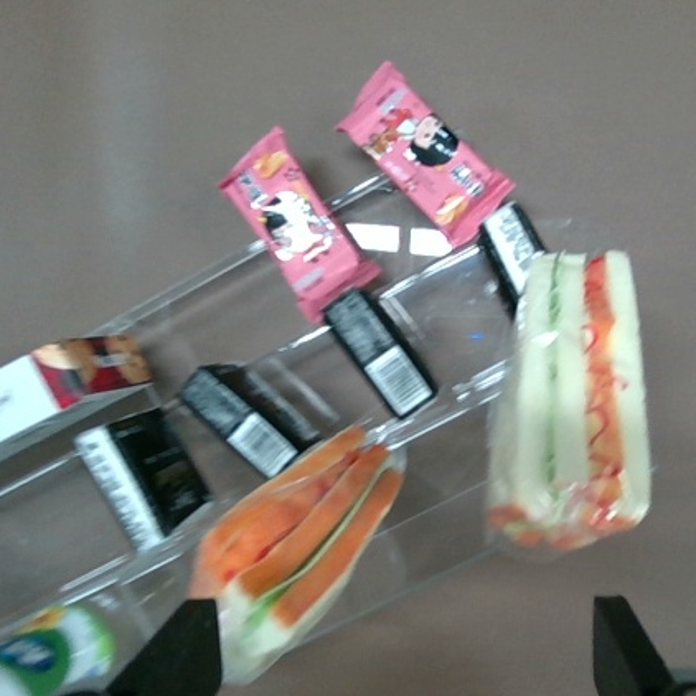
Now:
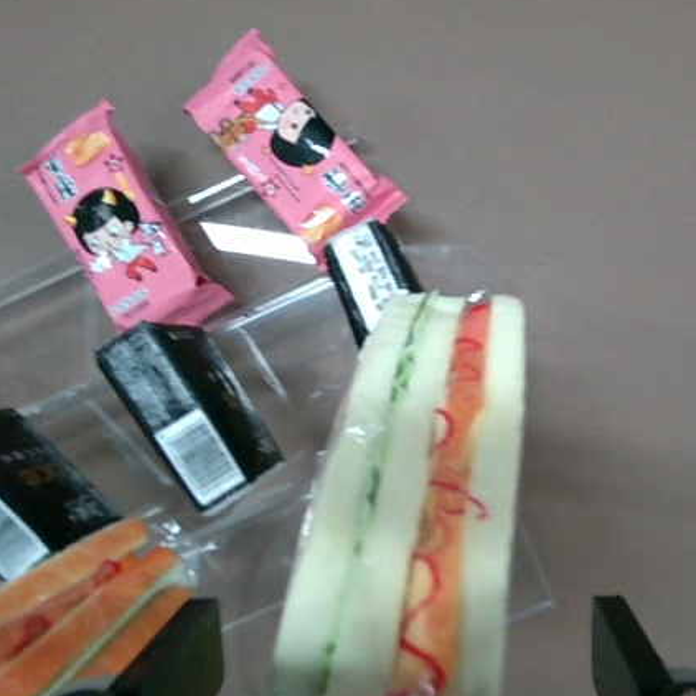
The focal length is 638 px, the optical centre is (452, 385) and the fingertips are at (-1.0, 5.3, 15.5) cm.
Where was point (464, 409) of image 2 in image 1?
[601, 325]
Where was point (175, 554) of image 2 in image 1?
[387, 449]
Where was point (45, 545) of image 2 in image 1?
[294, 449]
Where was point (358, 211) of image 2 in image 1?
[478, 198]
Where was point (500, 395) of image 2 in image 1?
[623, 314]
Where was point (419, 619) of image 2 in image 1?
[597, 441]
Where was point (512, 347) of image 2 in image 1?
[625, 284]
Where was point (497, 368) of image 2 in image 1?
[618, 298]
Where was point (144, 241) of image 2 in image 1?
[318, 232]
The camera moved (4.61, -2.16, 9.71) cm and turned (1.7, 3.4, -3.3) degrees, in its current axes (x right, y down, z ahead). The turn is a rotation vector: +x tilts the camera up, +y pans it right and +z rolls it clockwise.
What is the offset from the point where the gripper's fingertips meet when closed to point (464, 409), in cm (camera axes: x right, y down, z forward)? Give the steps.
Same point in image 1: (601, 325)
Lens distortion: small
Without the rotation = (601, 325) rotated by (-1.7, -3.4, 3.3) degrees = (564, 352)
Parallax in x = 564 - 464 = 100 px
Pixels from centre = 564 - 452 = 112 px
Depth = (focal length * move right - pixels from centre * move ahead) / parallax = (638 * 4.61 - 112 * 9.71) / 100 = (2941.18 - 1087.52) / 100 = 1853.66 / 100 = 18.5 cm
Right of the camera = (x - centre x) * depth / focal length = (464 - 452) * 18.5 / 638 = 0.3 cm
Down from the camera = (y - centre y) * depth / focal length = (409 - 385) * 18.5 / 638 = 0.7 cm
Offset = (right, down, depth) - fingertips = (0.3, 0.7, 18.5) - (-1.0, 5.3, 15.5) = (1.3, -4.6, 3.0) cm
If I closed now, would that point be between the fingertips? no
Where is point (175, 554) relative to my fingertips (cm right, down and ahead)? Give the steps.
Same point in image 1: (387, 449)
Lens distortion: small
Without the rotation = (387, 449) rotated by (-1.7, -3.4, 3.3) degrees = (344, 464)
Parallax in x = 344 - 175 = 169 px
Pixels from centre = 344 - 452 = -108 px
Depth = (focal length * move right - pixels from centre * move ahead) / parallax = (638 * 4.61 - (-108) * 9.71) / 169 = (2941.18 - (-1048.68)) / 169 = 3989.86 / 169 = 23.6 cm
Right of the camera = (x - centre x) * depth / focal length = (175 - 452) * 23.6 / 638 = -10.2 cm
Down from the camera = (y - centre y) * depth / focal length = (554 - 385) * 23.6 / 638 = 6.3 cm
Offset = (right, down, depth) - fingertips = (-10.2, 6.3, 23.6) - (-1.0, 5.3, 15.5) = (-9.2, 1.0, 8.1) cm
If I closed now, would that point be between the fingertips? no
